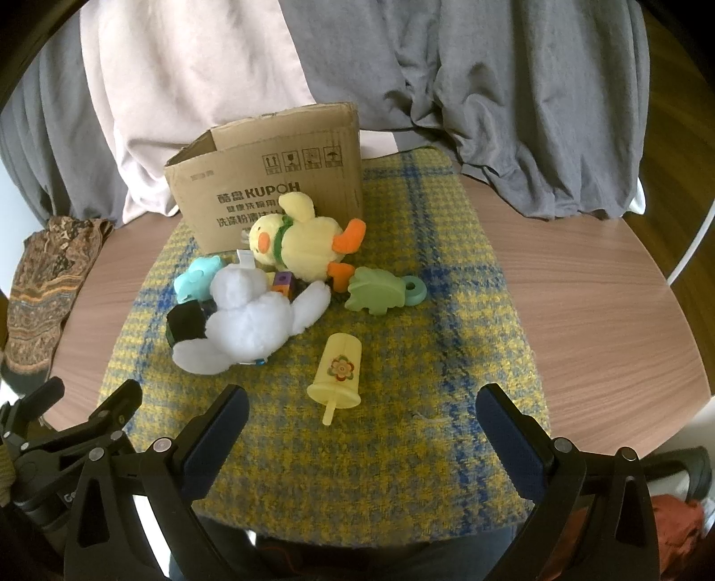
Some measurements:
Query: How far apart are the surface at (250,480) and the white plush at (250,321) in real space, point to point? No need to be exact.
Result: I'd say 14 centimetres.
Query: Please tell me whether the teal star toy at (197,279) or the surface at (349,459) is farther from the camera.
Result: The teal star toy at (197,279) is the farther one.
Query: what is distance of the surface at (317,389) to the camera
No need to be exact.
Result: Maybe 21 centimetres.
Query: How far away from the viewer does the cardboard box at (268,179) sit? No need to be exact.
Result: I'd estimate 26 centimetres.
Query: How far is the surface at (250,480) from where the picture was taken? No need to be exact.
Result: Maybe 19 centimetres.
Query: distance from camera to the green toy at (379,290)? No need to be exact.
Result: That's 25 centimetres.
